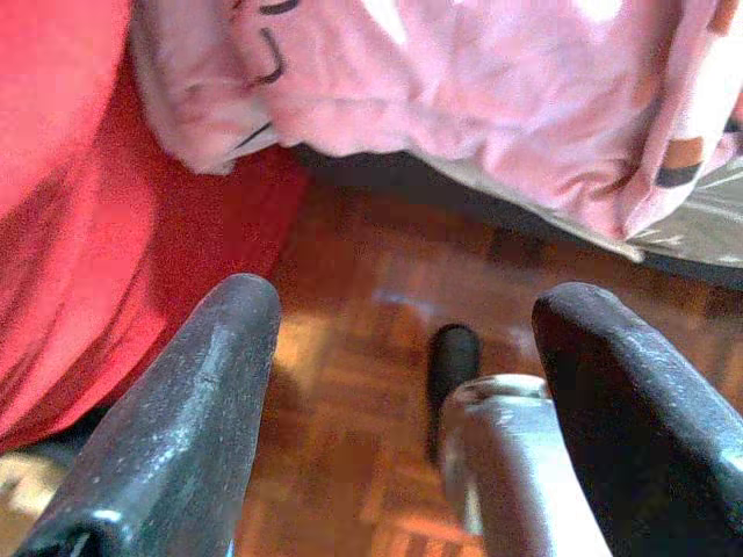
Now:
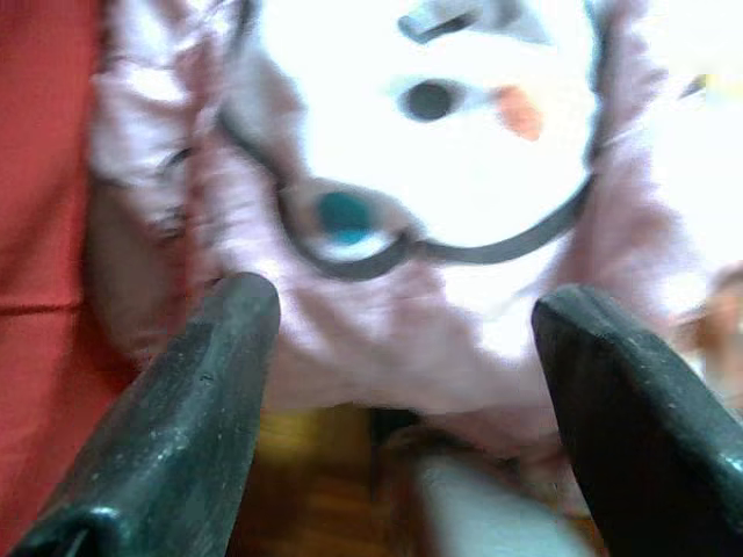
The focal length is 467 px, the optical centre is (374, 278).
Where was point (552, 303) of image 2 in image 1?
on the gripper
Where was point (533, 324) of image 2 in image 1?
on the gripper
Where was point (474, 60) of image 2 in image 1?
out of view
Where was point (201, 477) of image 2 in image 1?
on the gripper
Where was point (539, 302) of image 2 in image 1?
on the gripper
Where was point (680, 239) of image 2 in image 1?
out of view
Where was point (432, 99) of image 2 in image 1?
out of view
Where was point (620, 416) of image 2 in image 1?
on the gripper
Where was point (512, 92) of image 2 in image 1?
out of view
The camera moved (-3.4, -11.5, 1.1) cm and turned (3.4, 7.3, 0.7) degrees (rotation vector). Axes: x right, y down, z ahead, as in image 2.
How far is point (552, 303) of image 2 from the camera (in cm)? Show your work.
Match in image 1: it moves with the camera, so can't triangulate
Depth ≈ 9.3 cm
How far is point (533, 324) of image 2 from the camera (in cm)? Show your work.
Match in image 1: it moves with the camera, so can't triangulate
Depth ≈ 10.3 cm
